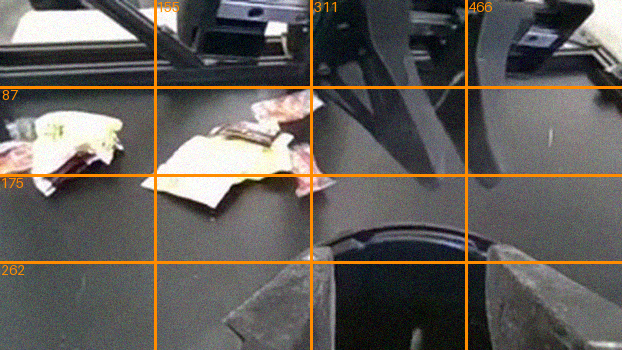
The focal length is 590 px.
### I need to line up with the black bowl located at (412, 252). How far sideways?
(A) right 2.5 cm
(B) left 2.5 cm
(A) right 2.5 cm

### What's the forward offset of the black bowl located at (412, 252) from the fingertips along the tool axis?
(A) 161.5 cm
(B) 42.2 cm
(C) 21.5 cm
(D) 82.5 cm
(C) 21.5 cm

